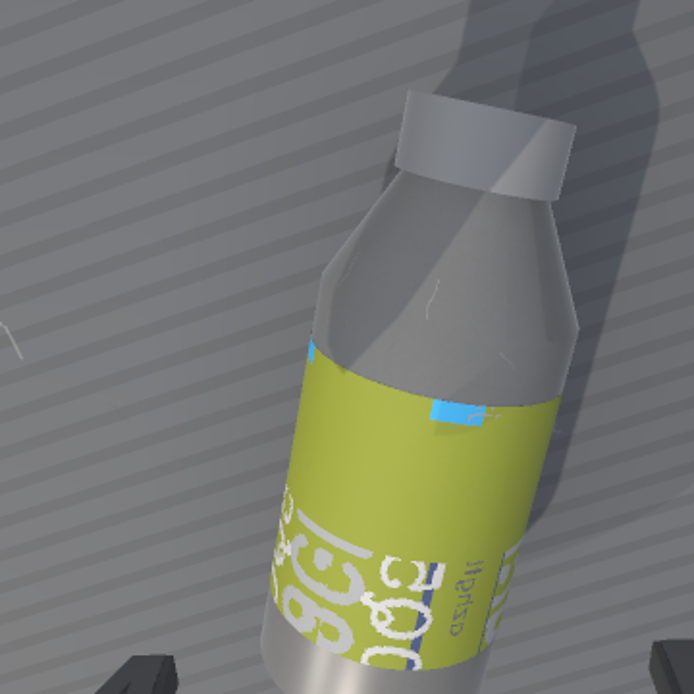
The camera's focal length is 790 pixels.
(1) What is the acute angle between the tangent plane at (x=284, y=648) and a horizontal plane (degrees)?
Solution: approx. 51°
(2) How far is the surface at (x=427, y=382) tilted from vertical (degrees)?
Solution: approx. 83°
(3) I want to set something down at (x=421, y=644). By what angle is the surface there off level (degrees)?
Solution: approx. 14°
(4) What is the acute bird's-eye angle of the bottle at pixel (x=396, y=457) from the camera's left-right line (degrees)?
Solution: approx. 80°
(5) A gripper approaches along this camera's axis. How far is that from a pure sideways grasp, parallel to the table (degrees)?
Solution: approx. 72°
